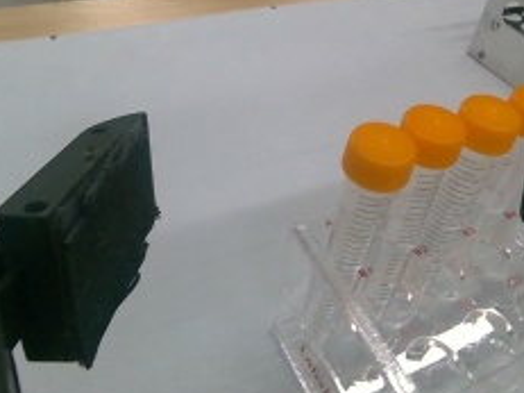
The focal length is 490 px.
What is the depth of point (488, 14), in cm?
42.4
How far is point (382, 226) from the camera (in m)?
0.16
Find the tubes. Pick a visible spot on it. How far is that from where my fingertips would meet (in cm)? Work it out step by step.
Where the fingertips would meet: at (331, 142), depth: about 11.2 cm
Tubes: at (443, 135), depth: about 15.3 cm
Ahead = object depth - fingertip depth = 15.3 - 11.2 = 4.1 cm
Right of the fingertips: about 3.9 cm
Down from the fingertips: about -0.2 cm
Straight-line distance = sqrt(ahead^2 + right^2 + down^2) = sqrt(4.1^2 + 3.9^2 + (-0.2)^2) = 5.7 cm
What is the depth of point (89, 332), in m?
0.07
